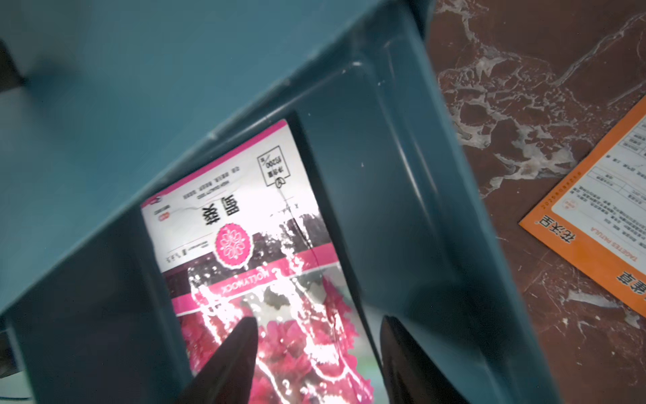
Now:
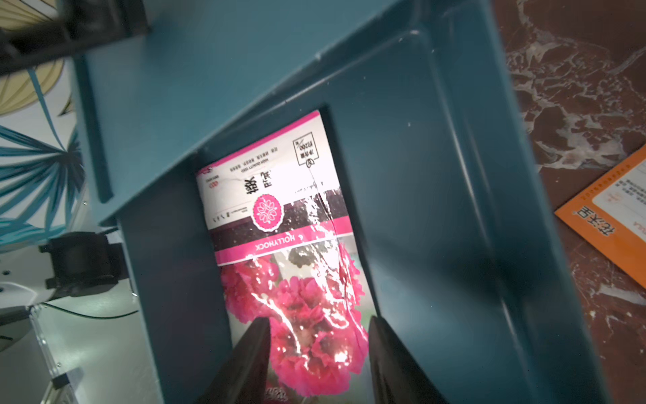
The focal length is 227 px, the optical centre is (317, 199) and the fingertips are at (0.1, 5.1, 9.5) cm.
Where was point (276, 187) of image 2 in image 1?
[241, 213]
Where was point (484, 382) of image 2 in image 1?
out of view
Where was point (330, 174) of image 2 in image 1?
[306, 194]
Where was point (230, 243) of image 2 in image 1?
[189, 287]
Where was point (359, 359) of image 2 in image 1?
out of view
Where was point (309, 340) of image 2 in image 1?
[296, 398]
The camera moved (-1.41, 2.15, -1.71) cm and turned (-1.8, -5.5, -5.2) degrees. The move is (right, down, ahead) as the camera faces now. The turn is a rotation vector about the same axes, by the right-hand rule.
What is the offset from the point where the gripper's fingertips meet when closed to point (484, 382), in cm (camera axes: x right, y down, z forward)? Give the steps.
Same point in image 1: out of view, so can't triangulate
Estimated depth ≈ 11.4 cm
Right of the camera ≈ 8.4 cm
Down from the camera ≈ 8.6 cm
From the fingertips = (right, down, depth) - fingertips = (8.4, 8.6, 11.4) - (0.1, 5.1, 9.5) = (8.3, 3.5, 1.9) cm
Would closing now pinch that exact spot? no
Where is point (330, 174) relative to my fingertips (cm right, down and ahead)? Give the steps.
Same point in image 1: (306, 194)
Lens distortion: small, but non-square pixels can throw off triangulation
Estimated depth ≈ 13.3 cm
Right of the camera ≈ 0.8 cm
Down from the camera ≈ -1.3 cm
From the fingertips = (right, down, depth) - fingertips = (0.8, -1.3, 13.3) - (0.1, 5.1, 9.5) = (0.7, -6.4, 3.8) cm
Would closing now pinch that exact spot? no
